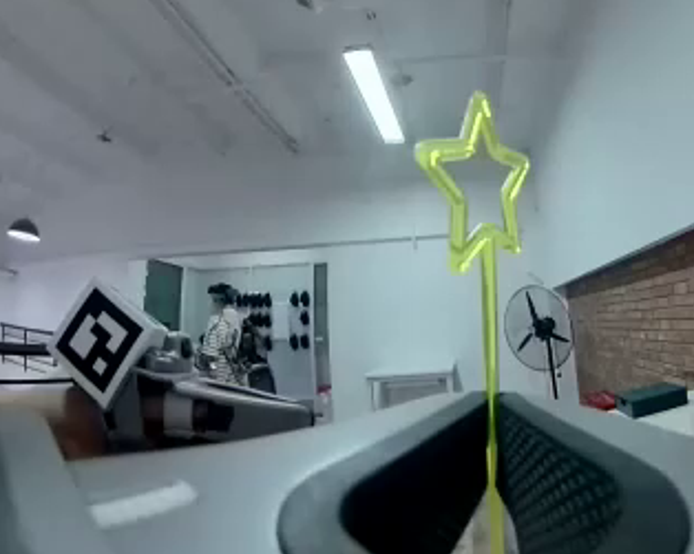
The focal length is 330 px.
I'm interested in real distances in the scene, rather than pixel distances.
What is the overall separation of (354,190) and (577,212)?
2671 mm

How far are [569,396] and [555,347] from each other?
2.538ft

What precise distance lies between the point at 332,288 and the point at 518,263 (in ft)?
6.87

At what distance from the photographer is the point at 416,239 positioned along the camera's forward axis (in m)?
3.66

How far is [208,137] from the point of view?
14.636 feet

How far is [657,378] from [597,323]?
94.2 cm

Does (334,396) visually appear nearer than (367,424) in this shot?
No

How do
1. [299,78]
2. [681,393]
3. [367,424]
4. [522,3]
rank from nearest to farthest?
[367,424], [681,393], [522,3], [299,78]

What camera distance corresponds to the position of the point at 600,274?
1934 mm

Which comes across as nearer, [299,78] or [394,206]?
[299,78]

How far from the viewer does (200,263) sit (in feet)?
18.46

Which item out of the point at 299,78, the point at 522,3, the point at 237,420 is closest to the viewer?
the point at 237,420

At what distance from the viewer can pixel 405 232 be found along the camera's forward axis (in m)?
3.72

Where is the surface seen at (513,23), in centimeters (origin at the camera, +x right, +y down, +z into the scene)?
(96.9, -173.3, 166.7)

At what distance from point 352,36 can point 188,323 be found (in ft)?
16.37

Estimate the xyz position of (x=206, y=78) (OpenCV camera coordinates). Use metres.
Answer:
(-1.513, -1.847, 3.145)

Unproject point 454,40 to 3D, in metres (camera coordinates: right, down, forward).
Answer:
(0.675, -1.811, 2.103)

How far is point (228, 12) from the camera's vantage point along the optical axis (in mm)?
2282

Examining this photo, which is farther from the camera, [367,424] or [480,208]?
[480,208]

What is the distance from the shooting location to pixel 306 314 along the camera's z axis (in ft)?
15.72

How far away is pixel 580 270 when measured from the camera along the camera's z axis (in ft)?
6.61

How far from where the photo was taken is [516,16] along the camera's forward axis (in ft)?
5.29

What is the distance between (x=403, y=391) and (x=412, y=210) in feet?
6.52
